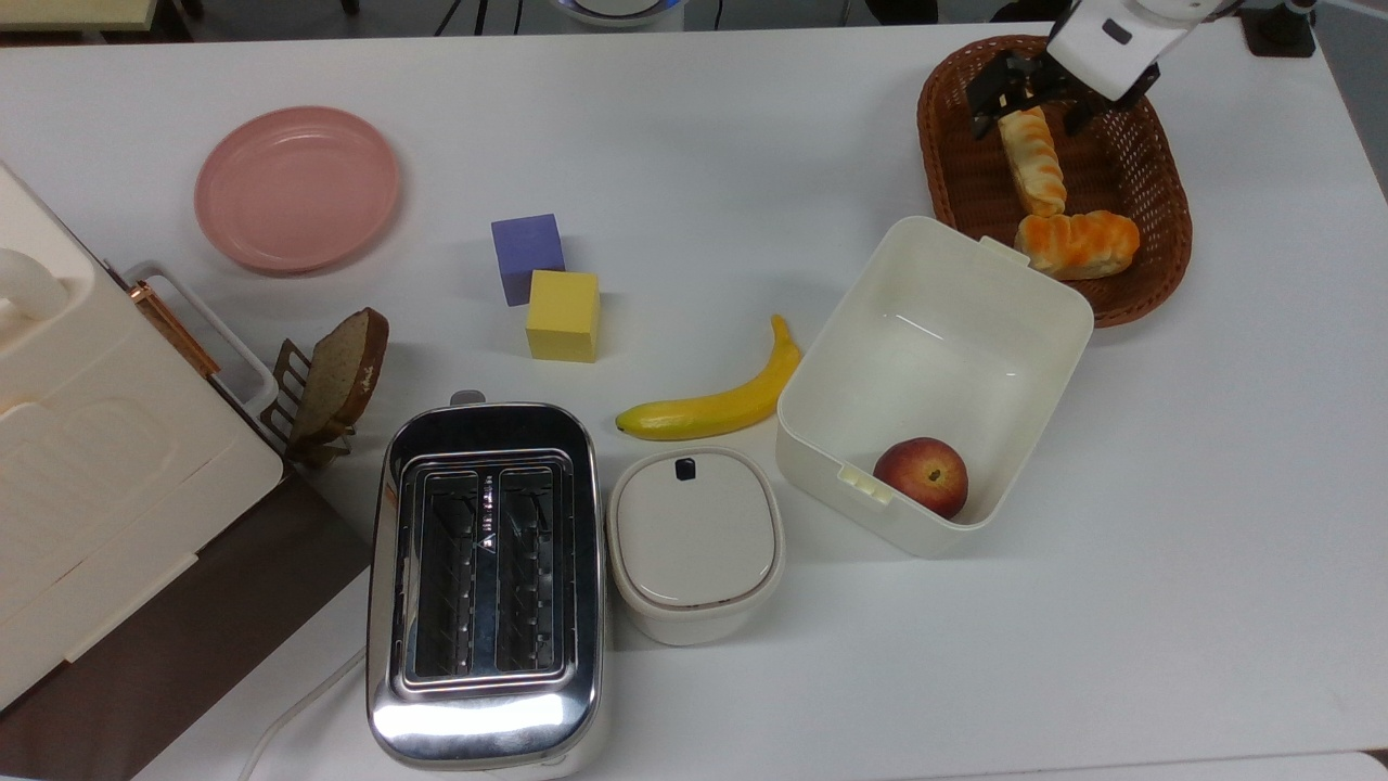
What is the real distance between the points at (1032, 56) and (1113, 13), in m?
0.113
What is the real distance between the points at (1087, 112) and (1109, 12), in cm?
19.3
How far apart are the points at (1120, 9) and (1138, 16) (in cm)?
1.3
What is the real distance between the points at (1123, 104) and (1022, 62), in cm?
12.6
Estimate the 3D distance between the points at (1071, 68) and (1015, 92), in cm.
6.4
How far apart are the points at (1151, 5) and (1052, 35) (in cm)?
10.3
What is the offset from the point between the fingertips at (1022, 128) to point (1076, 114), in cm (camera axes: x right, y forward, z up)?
4.6, -0.9, 1.0
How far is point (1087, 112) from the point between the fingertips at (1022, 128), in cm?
5.5
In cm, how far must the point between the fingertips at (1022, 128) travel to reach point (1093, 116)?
6.0
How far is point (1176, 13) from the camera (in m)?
0.661
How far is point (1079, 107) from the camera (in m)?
0.863
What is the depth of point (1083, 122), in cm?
85.9
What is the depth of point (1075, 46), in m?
0.671
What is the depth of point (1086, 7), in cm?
66.9
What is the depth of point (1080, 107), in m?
0.860
